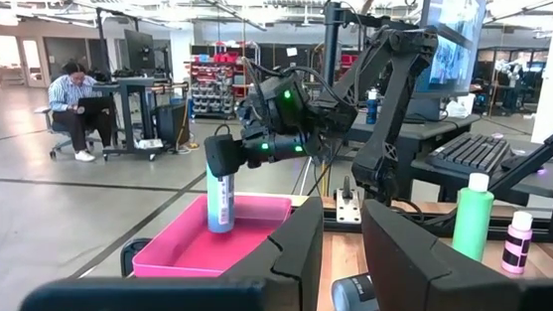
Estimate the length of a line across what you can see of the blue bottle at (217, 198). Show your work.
Real span ~ 4.7 cm
Edges: (207, 198), (233, 198)
Span in the image = 233 - 207 = 26 px
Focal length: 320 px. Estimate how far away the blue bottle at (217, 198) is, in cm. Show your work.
Distance = focal length * real span / span in the image = 320 * 4.7 / 26 = 57.8 cm
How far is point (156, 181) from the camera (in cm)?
314.1
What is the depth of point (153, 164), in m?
3.59
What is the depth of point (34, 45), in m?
4.92
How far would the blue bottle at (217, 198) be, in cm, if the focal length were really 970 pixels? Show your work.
Distance = focal length * real span / span in the image = 970 * 4.7 / 26 = 175.3 cm
